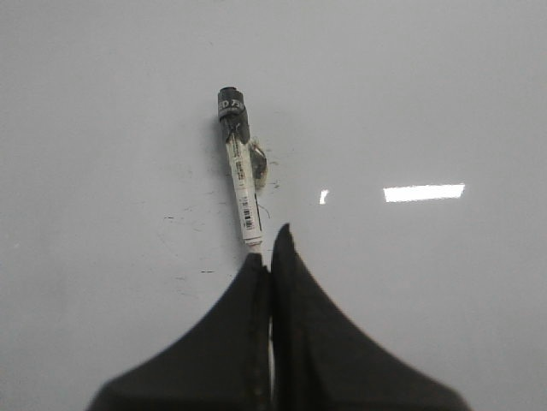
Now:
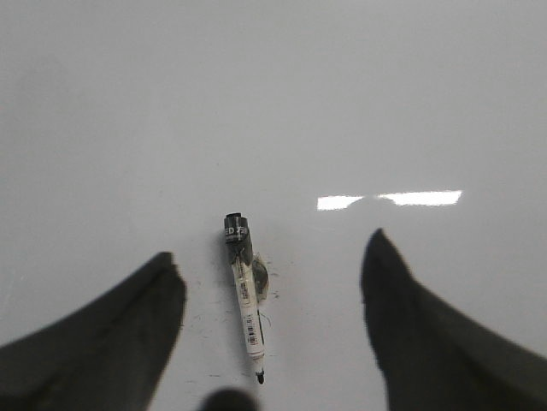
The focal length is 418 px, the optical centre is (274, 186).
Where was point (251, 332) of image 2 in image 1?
[247, 216]
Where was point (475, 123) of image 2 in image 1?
out of view
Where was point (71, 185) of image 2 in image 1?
[50, 66]
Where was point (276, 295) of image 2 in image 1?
[276, 185]
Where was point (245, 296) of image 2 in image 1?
[241, 177]
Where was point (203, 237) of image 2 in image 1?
[195, 123]
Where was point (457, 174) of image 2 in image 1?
[479, 52]
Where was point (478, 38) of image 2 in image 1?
out of view
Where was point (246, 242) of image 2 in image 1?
[242, 118]
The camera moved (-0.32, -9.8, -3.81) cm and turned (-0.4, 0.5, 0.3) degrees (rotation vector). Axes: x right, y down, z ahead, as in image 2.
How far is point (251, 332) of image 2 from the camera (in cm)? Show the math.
Match in image 1: (247, 216)
Lens distortion: small
Corrected for the turn = (247, 216) rotated by (0.4, -0.5, -0.3) degrees = (243, 213)
Parallax in y = 213 - 332 = -119 px
Pixels from centre = 213 - 186 = 27 px
Depth = (focal length * move down - pixels from centre * move ahead) / parallax = (418 * (-9.8) - 27 * (-3.81)) / (-119) = (-4096.4 - (-102.87)) / (-119) = -3993.53 / (-119) = 33.6 cm
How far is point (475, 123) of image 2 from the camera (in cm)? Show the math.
Match in image 1: out of view, so can't triangulate
Depth by eye: about 37.6 cm
